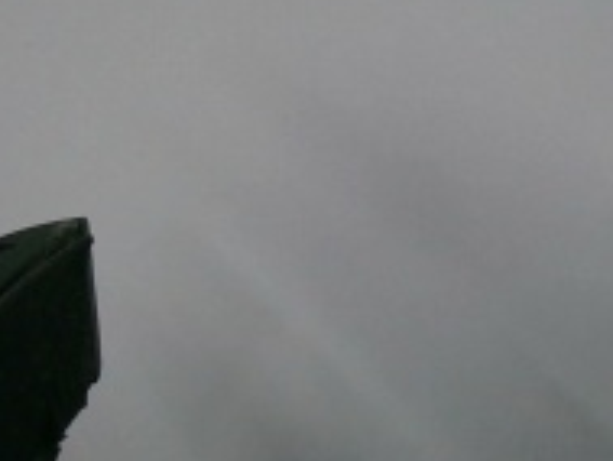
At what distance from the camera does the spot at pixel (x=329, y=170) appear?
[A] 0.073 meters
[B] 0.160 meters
B
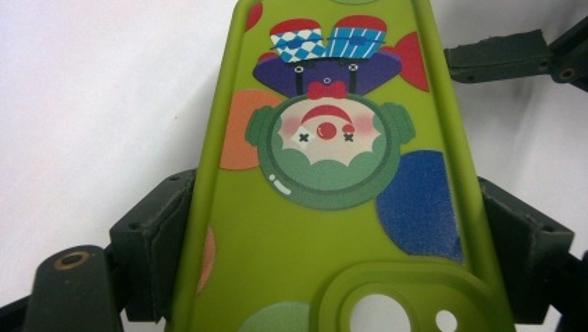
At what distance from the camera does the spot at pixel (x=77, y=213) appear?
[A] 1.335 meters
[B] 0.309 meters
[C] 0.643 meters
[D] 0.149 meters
D
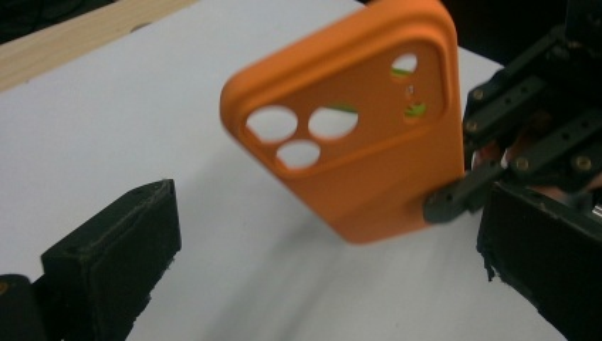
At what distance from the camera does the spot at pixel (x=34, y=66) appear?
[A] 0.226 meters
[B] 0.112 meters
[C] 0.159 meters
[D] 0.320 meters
D
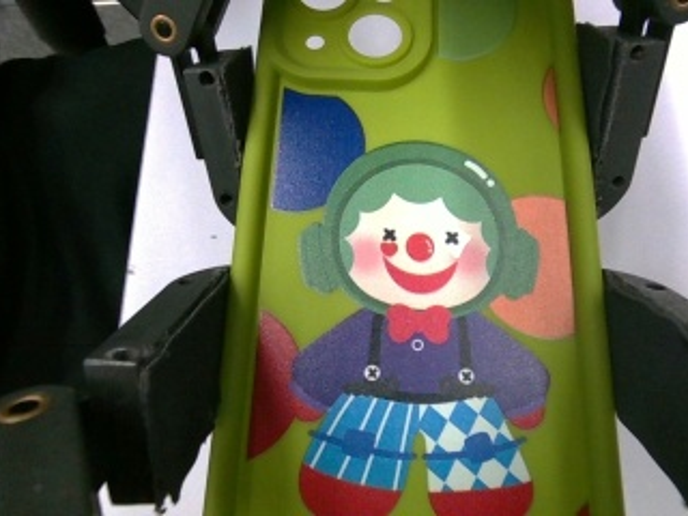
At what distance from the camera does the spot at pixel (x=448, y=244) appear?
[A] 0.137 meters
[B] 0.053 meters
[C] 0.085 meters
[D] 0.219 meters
C
